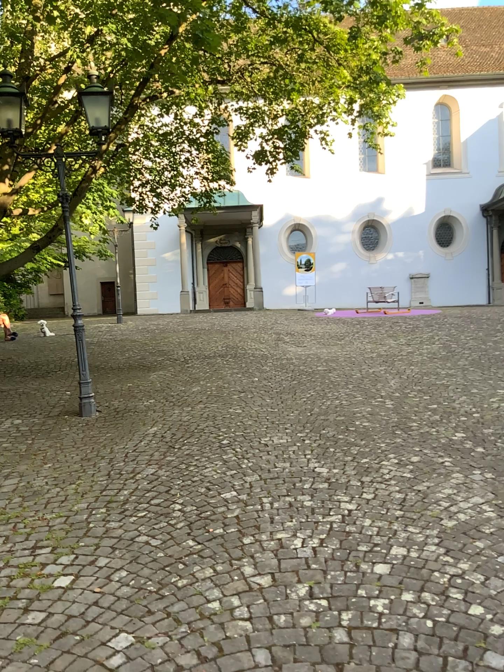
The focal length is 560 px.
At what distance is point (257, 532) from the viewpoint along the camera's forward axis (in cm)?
283

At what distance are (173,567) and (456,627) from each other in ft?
4.06

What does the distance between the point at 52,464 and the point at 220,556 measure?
2.22 meters

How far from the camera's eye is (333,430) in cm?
463

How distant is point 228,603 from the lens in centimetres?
224

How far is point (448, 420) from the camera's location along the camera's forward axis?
4641mm

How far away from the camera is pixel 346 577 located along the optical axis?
7.76ft

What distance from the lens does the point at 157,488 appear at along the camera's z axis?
360cm

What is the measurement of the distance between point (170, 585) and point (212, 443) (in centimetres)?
207

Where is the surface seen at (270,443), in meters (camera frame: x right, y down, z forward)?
(0.15, 0.90, 4.36)

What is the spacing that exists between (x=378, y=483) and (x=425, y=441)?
92 cm

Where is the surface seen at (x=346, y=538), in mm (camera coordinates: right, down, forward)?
(465, 1020, 2717)

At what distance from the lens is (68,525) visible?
124 inches

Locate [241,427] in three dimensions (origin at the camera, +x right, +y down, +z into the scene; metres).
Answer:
(-0.08, 0.87, 4.87)

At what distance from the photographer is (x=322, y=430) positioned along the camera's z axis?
15.3ft

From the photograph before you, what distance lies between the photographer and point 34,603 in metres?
2.35
